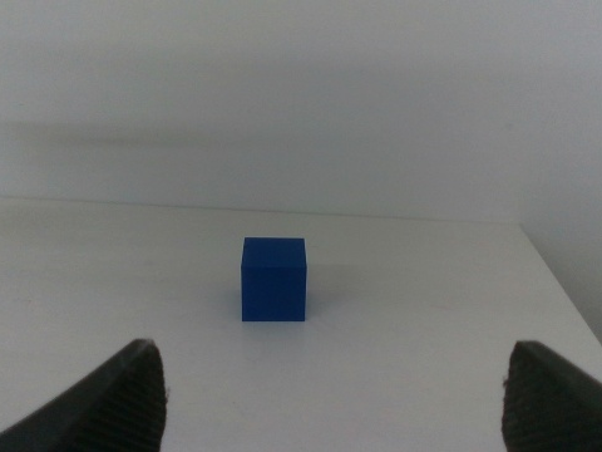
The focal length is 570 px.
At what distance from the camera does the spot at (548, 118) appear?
23.9 in

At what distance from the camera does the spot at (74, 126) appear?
25.3 in

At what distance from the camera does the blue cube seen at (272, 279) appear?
17.1 in

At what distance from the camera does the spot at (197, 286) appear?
19.8 in

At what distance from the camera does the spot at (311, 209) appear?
26.3 in

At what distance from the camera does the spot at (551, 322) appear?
18.6 in

